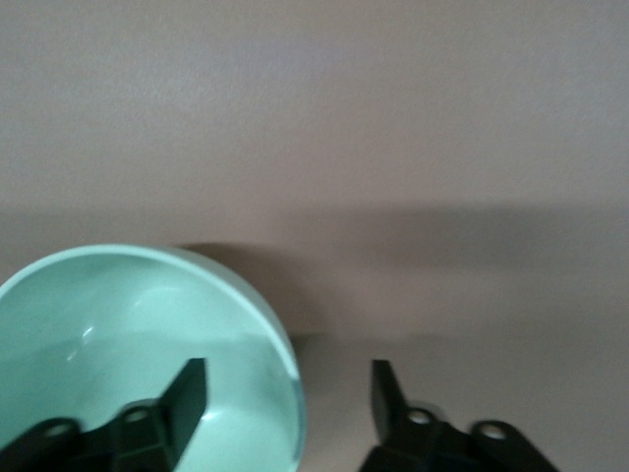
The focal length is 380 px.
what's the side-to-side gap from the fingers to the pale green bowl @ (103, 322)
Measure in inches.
left: 3.7
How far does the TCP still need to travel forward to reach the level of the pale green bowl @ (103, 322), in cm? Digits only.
2.5
